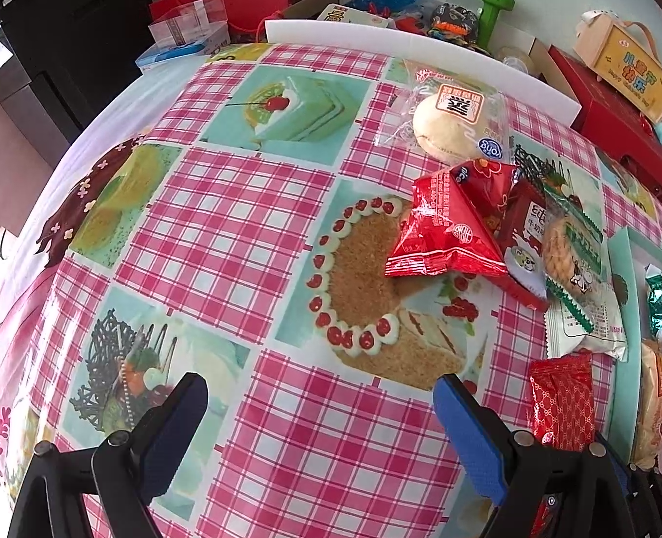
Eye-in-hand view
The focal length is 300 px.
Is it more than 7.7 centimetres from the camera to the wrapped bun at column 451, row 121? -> Yes
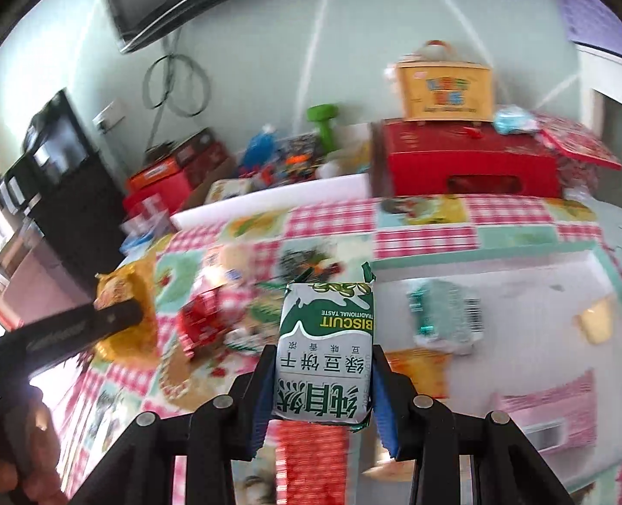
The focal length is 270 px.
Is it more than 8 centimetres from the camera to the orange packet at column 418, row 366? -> Yes
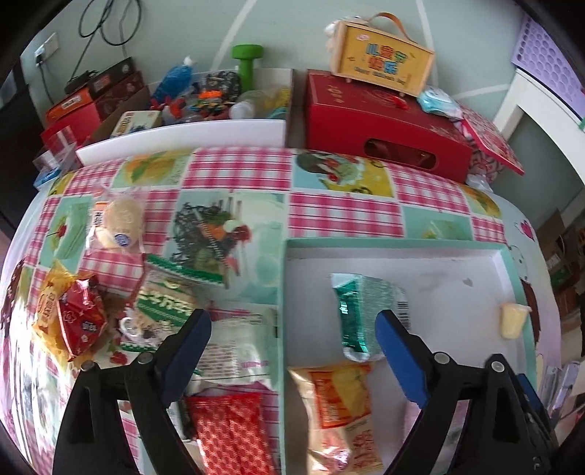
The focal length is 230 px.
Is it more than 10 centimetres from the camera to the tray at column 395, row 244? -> Yes
